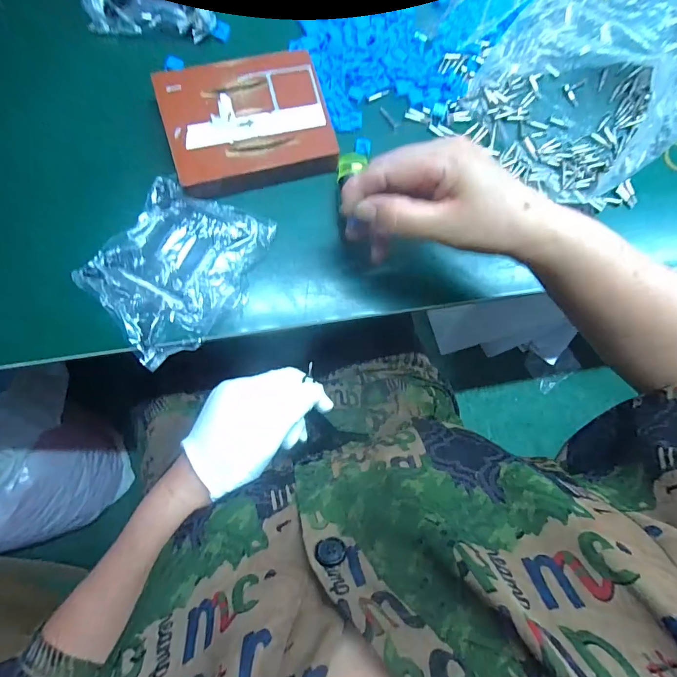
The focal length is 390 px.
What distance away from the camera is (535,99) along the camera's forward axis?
39.9cm

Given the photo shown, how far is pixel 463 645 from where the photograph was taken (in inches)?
6.14

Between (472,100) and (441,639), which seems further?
(472,100)

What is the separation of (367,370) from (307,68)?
1.140ft

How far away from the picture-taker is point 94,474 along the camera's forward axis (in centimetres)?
91.0

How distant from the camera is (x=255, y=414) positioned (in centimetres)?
29.5

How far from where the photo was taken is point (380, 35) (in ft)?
1.248

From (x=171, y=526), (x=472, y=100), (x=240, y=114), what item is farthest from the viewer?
(x=472, y=100)

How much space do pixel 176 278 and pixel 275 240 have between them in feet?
0.302

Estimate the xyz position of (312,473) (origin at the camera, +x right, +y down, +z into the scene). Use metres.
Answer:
(-0.018, 0.094, 0.272)

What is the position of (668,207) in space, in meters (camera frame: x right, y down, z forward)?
(0.348, -0.138, 0.410)

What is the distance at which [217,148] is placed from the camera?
32.7 centimetres

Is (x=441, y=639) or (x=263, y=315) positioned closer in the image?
(x=441, y=639)

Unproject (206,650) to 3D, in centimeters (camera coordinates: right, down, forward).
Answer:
(-6.4, 15.1, 18.8)

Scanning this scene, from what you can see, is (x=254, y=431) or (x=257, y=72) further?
(x=257, y=72)

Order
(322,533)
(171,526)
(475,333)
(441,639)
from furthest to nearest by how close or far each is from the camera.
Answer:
(475,333)
(171,526)
(322,533)
(441,639)

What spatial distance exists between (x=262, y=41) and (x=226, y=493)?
16.01 inches

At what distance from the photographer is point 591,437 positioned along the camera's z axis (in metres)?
0.315

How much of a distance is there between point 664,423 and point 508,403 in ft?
3.195

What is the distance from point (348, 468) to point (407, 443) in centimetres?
4.4

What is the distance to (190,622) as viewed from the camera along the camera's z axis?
0.669ft

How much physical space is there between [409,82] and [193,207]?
0.243 metres

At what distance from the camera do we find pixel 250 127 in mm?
333
